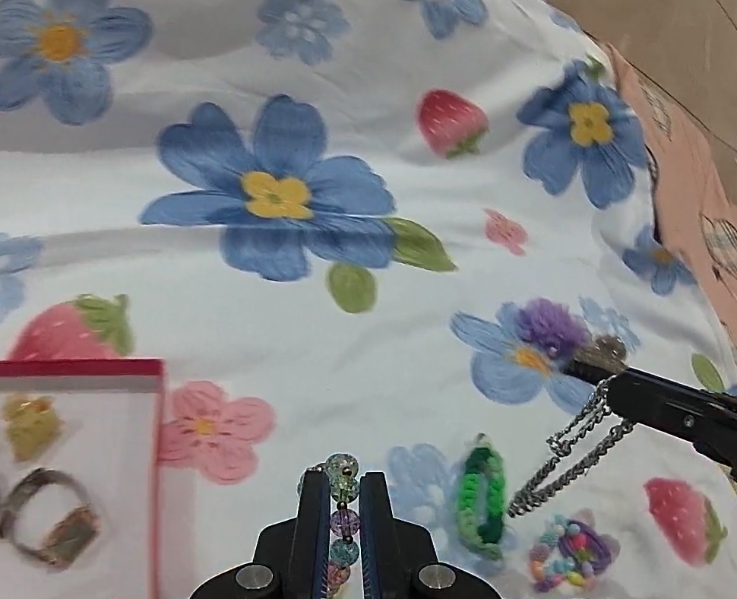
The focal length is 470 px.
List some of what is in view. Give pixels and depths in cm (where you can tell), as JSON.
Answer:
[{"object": "flowered bedsheet", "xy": [226, 337], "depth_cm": 34.4}, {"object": "glass bead bracelet", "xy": [344, 475]}, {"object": "red box", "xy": [149, 477], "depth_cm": 24.5}, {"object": "silver chain", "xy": [574, 466]}, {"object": "watch", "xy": [55, 524]}]

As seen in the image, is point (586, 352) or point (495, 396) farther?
point (586, 352)

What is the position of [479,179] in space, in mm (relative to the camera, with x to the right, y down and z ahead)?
(160, -178, 657)

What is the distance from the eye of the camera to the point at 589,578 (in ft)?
0.835

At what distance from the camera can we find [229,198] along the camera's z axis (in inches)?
18.63

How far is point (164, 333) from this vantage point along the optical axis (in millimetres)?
330

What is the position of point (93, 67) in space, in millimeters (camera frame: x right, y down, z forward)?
(-267, -245, 371)

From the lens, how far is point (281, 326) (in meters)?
0.366

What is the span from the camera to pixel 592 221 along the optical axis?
0.695 metres

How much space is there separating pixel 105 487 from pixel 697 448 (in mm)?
306

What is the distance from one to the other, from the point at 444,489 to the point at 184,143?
1.394 feet

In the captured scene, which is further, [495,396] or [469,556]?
[495,396]

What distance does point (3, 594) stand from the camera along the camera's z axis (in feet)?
0.516

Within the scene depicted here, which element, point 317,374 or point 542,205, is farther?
point 542,205

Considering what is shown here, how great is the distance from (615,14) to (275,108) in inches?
35.64

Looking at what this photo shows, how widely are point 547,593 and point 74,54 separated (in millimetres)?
607

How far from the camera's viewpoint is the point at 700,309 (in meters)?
0.574

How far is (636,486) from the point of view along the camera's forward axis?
333 millimetres
